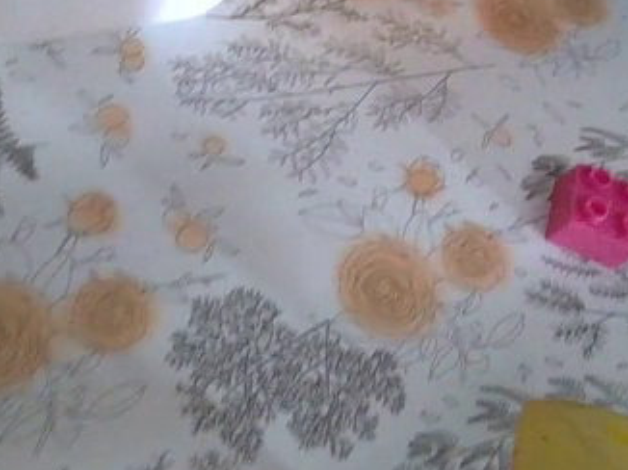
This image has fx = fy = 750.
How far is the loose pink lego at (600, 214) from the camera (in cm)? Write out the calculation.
True size ≈ 3.6 cm
Endpoints: (581, 257), (616, 178)
Size in pixels = sqrt((616 - 581)^2 + (257 - 178)^2) = 86 px
Depth = focal length * true size / size in pixels = 750 * 3.6 / 86 = 31.4 cm
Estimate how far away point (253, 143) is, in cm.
31.3
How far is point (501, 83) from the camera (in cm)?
35.3
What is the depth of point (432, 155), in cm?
32.5
